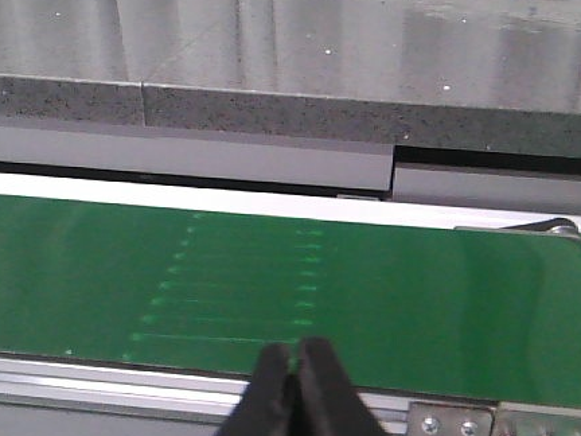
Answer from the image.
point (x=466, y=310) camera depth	331 millimeters.
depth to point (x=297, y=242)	384 millimeters.
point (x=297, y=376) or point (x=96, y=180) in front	Point (x=297, y=376).
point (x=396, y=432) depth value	284 millimeters.
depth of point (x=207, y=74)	602 millimeters.
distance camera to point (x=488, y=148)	558 millimeters.
